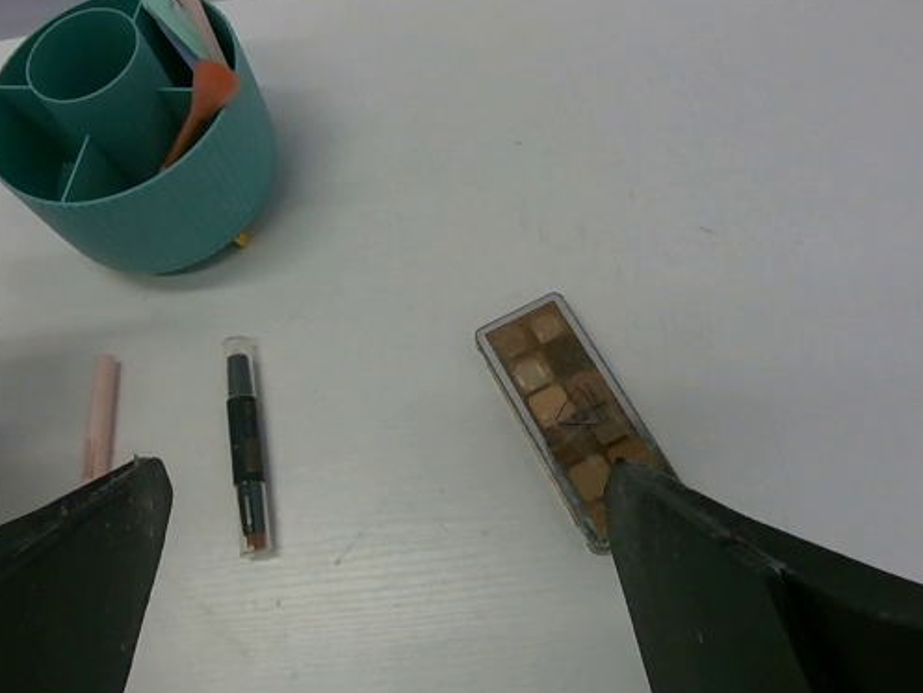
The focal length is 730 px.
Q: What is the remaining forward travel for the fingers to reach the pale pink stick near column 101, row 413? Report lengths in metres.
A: About 0.174 meters, forward only.
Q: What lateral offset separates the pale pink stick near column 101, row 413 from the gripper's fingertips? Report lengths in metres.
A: 0.163 meters to the left, approximately.
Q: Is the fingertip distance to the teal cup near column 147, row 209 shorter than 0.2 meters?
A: No
